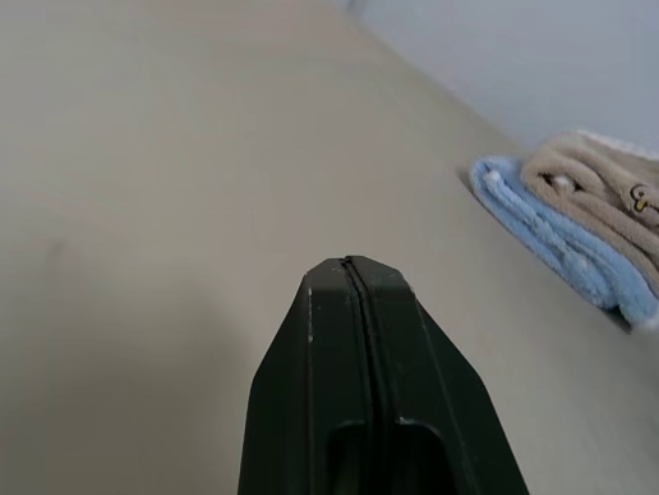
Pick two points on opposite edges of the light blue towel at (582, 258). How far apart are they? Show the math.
Real span ≈ 16.5 cm
Edges: (477, 162), (656, 325)
Apparent span = sqrt((656 - 477)^2 + (325 - 162)^2) = 242 px
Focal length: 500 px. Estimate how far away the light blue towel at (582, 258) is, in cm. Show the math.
Depth = focal length * real span / apparent span = 500 * 16.5 / 242 = 34.1 cm
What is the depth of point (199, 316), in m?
0.167
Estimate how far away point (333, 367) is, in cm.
6.3
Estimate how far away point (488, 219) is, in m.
0.376
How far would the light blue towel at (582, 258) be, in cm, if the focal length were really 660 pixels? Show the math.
Depth = focal length * real span / apparent span = 660 * 16.5 / 242 = 45.0 cm
